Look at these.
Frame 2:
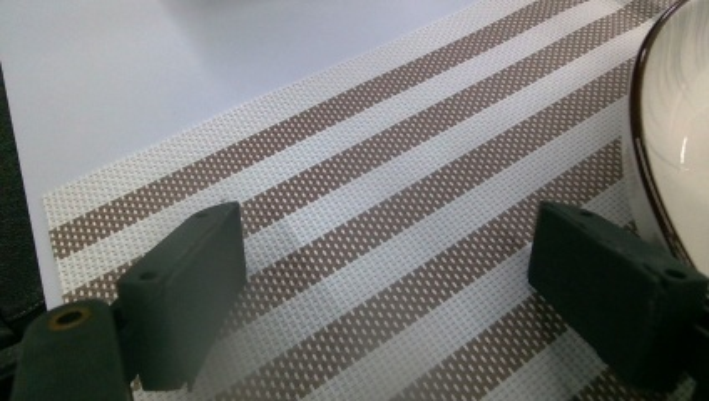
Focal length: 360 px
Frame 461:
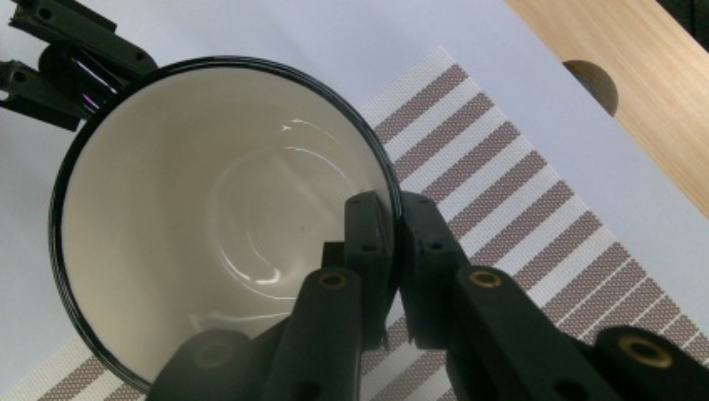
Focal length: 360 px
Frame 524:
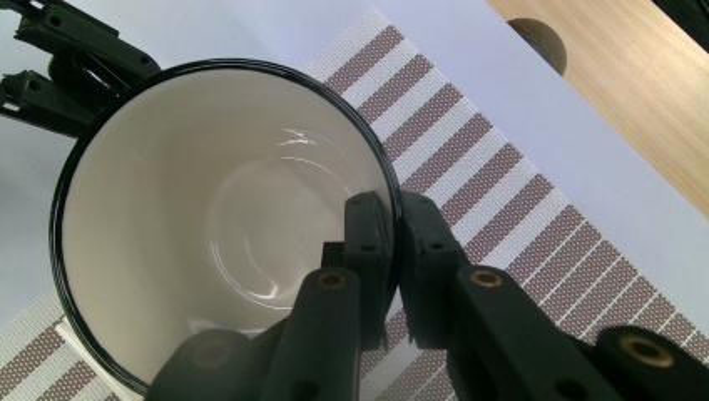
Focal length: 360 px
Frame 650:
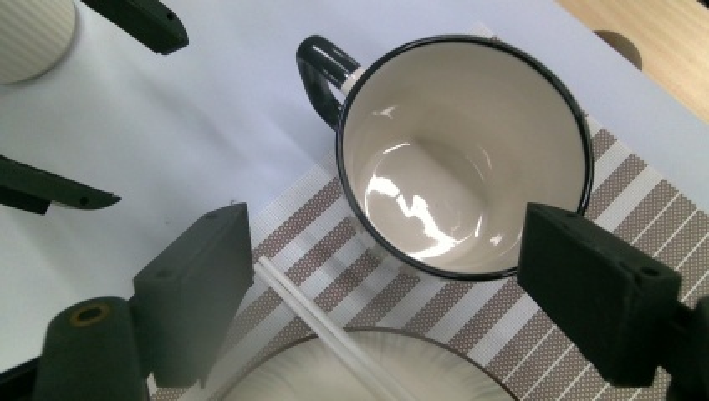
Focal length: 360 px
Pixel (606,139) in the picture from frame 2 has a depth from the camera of 0.124 m.
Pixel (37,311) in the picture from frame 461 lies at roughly 0.201 m from the camera.
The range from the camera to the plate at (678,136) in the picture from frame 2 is 0.113 m.
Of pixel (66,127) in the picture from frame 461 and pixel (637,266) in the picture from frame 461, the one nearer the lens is pixel (66,127) in the picture from frame 461.
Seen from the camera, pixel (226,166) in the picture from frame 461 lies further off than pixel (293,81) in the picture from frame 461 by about 0.051 m.
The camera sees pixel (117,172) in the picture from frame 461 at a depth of 0.086 m.
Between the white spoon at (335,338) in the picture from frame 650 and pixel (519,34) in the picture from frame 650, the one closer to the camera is the white spoon at (335,338) in the picture from frame 650.
